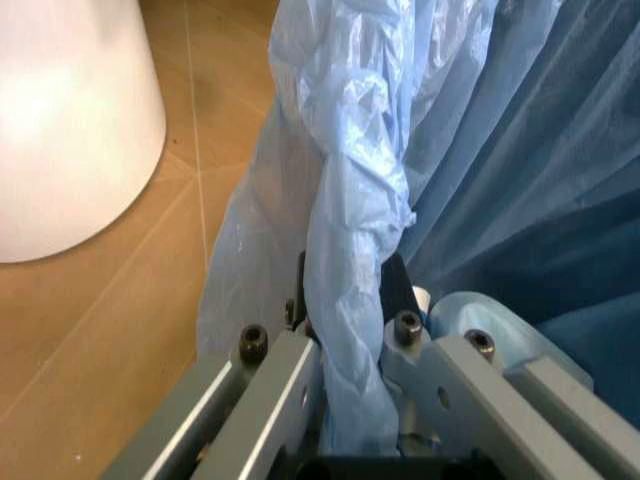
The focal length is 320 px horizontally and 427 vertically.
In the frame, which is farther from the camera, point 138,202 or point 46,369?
point 138,202

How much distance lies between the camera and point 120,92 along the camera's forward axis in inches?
16.06

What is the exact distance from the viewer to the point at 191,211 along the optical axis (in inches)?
19.94

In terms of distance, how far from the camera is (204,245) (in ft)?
1.598

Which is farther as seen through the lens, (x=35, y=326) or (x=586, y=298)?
(x=35, y=326)

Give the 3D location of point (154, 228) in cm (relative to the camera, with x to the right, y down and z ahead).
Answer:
(-24.7, -1.5, 48.8)

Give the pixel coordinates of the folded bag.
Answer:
(349, 230)

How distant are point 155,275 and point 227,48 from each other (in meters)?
0.392

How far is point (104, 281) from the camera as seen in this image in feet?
1.473

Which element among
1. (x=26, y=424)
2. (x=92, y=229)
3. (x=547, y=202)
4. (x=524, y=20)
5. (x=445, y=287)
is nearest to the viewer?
(x=524, y=20)

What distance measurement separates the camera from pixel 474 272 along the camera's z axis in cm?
24.9

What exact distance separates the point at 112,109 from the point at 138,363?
24.2 cm

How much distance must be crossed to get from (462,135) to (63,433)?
0.477m

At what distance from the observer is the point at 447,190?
213 mm

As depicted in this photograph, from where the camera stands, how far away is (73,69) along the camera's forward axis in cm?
33.9

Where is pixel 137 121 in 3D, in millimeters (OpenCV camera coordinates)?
(-254, -126, 453)

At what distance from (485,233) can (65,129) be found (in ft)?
1.409

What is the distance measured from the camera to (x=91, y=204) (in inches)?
16.86
